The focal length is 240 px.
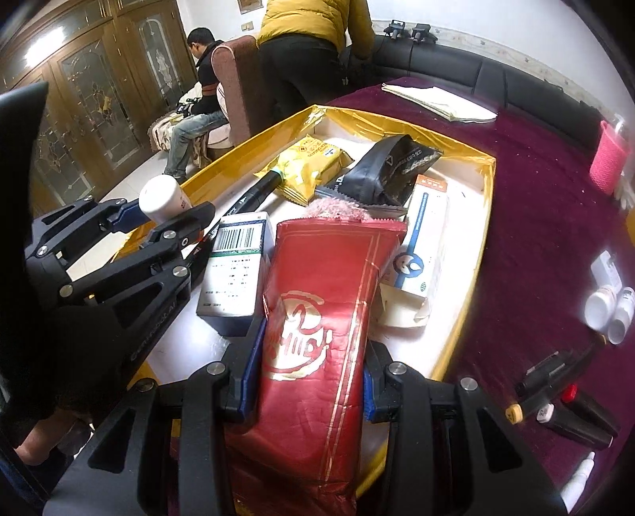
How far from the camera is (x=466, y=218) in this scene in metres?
0.18

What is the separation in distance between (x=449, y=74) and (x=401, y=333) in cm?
145.0

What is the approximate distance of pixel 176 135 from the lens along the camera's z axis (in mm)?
1332

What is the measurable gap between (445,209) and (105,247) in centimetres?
197.6

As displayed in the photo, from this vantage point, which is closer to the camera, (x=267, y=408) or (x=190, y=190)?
(x=267, y=408)

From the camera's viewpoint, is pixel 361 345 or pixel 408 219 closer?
pixel 361 345

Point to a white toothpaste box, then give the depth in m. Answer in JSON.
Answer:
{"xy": [422, 246], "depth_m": 0.148}

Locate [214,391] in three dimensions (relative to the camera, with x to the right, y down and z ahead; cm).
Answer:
(-2.9, 4.2, 6.6)

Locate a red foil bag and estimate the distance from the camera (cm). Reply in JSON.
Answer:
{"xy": [317, 325], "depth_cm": 9.5}

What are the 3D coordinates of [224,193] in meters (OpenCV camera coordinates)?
(-0.081, -0.067, 0.228)

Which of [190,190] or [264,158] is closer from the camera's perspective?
[190,190]

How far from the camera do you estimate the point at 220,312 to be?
4.78 inches

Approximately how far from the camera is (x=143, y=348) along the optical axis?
72mm

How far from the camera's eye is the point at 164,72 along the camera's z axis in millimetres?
1805

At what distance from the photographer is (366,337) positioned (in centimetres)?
9.0

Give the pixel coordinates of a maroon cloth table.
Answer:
(536,238)

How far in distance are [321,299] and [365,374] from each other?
37 mm

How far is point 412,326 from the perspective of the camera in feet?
0.42

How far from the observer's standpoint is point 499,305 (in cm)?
13.4
